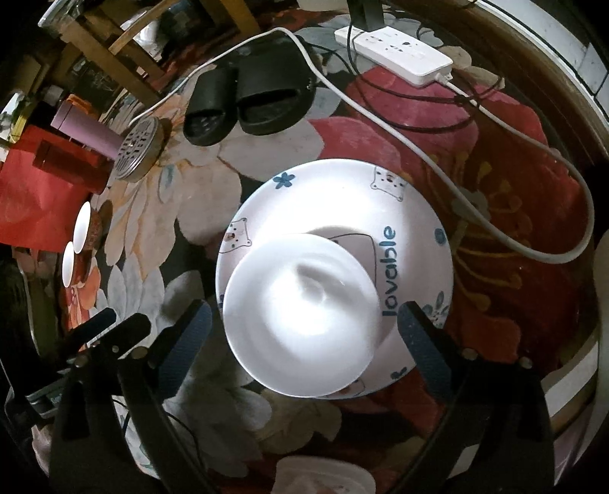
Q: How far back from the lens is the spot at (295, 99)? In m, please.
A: Looks like 0.249 m.
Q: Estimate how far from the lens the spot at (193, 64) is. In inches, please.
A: Estimated at 16.0 in.
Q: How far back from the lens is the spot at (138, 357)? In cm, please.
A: Looks like 6.5 cm.
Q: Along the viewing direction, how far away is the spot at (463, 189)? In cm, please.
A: The depth is 19.4 cm.
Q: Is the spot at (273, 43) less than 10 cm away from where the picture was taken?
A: no
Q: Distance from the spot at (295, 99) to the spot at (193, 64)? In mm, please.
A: Roughly 400 mm.
